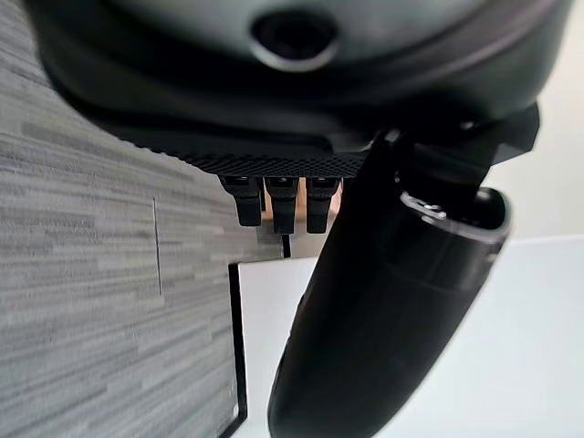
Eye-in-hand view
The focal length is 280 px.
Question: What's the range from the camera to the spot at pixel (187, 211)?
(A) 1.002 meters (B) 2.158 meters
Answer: (A)

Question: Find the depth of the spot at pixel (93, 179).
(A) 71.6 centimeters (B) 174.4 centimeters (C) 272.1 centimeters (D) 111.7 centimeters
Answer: (A)

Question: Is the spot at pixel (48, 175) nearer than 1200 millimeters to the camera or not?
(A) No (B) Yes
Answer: (B)

